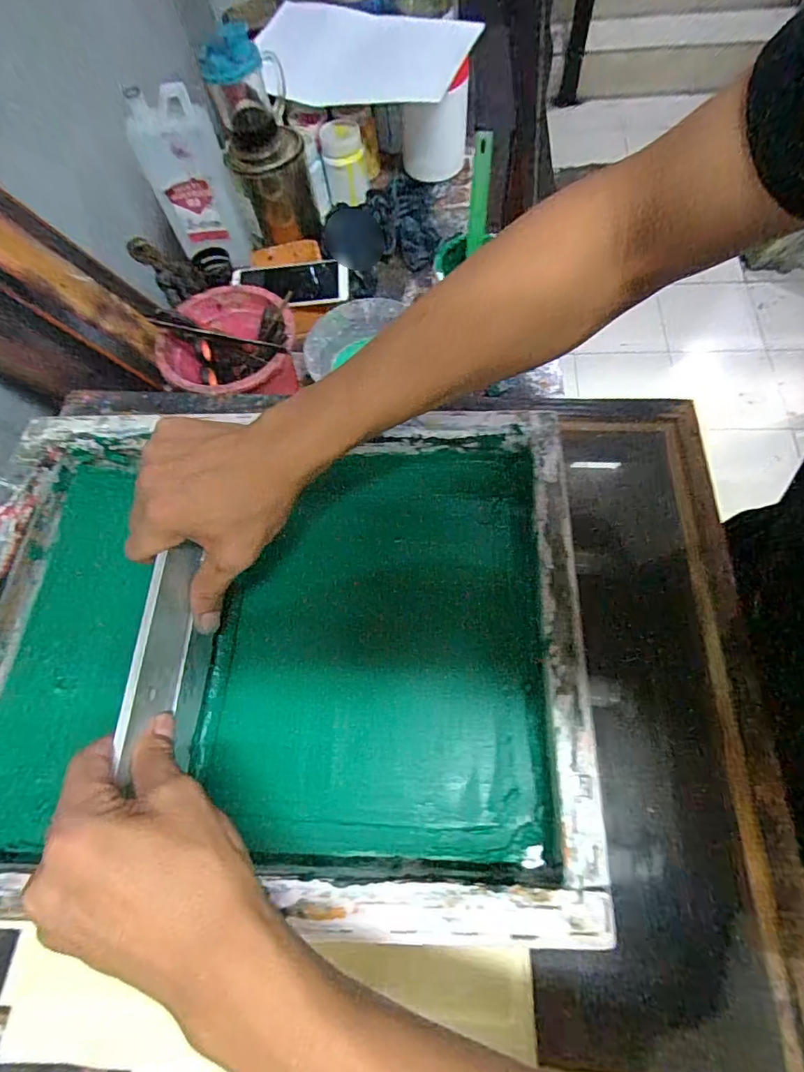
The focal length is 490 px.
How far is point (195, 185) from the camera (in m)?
0.64
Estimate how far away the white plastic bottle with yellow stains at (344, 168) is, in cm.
76.4
